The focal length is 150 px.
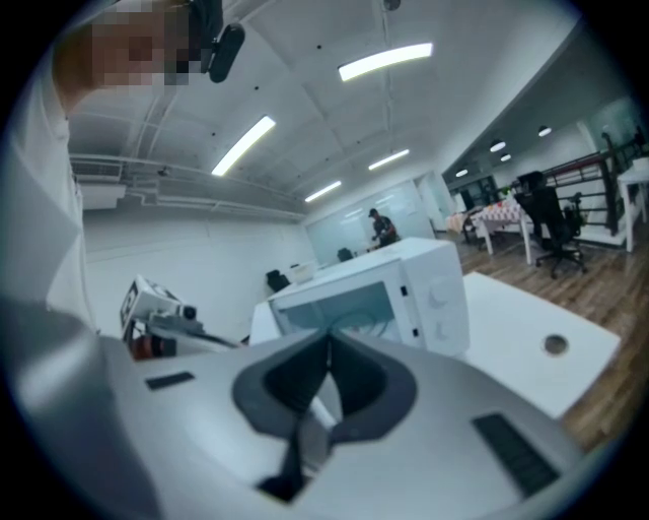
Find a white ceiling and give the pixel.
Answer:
(305, 90)

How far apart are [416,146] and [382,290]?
605.6cm

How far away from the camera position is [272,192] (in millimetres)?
4495

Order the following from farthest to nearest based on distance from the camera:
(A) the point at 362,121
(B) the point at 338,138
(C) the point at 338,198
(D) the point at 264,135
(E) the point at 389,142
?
(C) the point at 338,198 > (E) the point at 389,142 > (B) the point at 338,138 > (A) the point at 362,121 > (D) the point at 264,135

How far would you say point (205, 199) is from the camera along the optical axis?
223.4cm

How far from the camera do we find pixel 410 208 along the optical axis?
183.25 inches

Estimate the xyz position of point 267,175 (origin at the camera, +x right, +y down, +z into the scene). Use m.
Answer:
(-1.764, -2.315, 3.938)

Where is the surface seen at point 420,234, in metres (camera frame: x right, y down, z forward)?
(3.060, -0.715, 4.625)

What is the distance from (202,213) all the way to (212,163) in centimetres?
109.2

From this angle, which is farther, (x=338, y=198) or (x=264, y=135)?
(x=338, y=198)

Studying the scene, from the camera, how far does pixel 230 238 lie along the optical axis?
3.159 metres

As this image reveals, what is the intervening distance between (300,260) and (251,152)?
3497 mm

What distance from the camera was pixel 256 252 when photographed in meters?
3.697

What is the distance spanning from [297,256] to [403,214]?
3.846m

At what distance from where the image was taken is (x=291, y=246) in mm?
5053

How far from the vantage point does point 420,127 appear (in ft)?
10.731

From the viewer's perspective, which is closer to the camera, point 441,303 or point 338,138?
point 441,303

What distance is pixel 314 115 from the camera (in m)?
2.528
